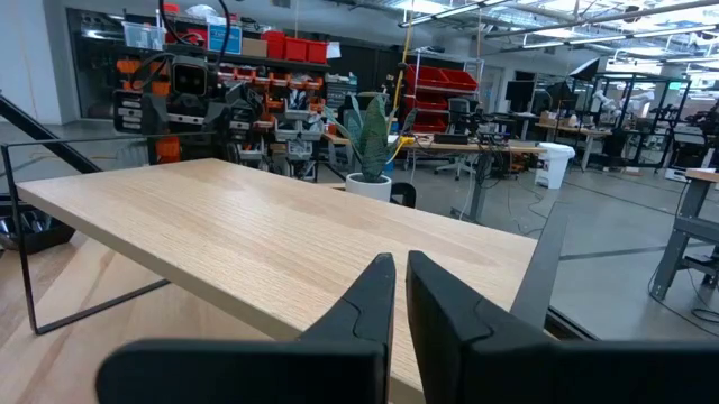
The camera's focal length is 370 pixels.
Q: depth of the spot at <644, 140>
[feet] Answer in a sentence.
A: Measured from the camera, the spot at <644, 140> is 16.3 ft away.
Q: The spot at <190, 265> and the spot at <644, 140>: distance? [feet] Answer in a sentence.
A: The spot at <190, 265> and the spot at <644, 140> sit about 20.7 ft from each other.
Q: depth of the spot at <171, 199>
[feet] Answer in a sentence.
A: The camera is separated from the spot at <171, 199> by 1.0 ft.
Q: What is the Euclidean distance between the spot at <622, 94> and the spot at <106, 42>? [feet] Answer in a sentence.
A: The 3D distance between the spot at <622, 94> and the spot at <106, 42> comes to 20.4 ft.
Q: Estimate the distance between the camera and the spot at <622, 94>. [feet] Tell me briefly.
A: The spot at <622, 94> sits 15.7 ft from the camera.
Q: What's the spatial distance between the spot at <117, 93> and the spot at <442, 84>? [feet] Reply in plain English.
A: Straight-line distance, the spot at <117, 93> to the spot at <442, 84>: 14.0 ft.
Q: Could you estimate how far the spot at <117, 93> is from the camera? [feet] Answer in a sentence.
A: From the lens, the spot at <117, 93> is about 1.6 ft away.
